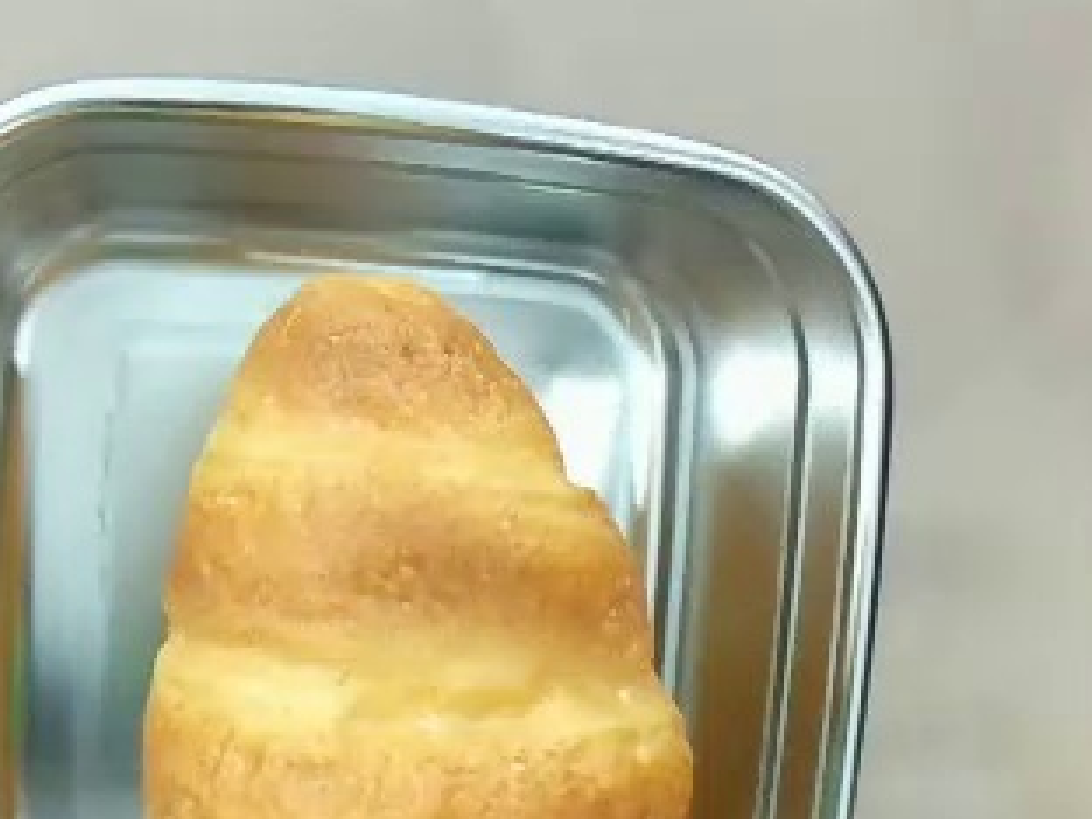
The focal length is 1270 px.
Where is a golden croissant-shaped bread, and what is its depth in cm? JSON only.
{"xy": [407, 771], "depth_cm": 9.9}
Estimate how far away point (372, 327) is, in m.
0.12
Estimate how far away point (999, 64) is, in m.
0.21
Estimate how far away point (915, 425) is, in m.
0.22
